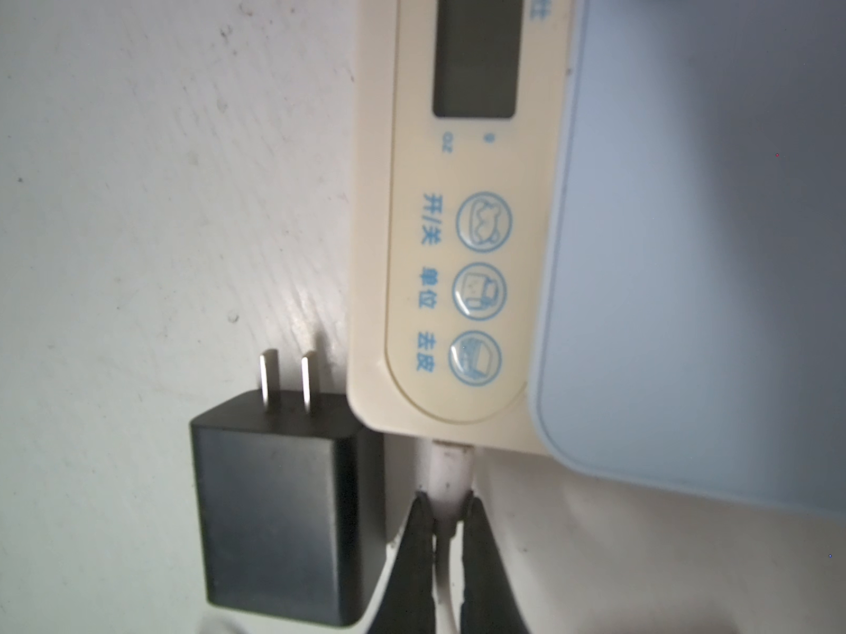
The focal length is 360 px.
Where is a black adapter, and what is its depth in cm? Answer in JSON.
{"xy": [286, 510], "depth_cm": 9.2}
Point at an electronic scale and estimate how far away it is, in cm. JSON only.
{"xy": [650, 248], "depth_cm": 6.5}
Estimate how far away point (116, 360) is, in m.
0.123
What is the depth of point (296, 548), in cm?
9.3
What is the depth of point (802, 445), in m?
0.065
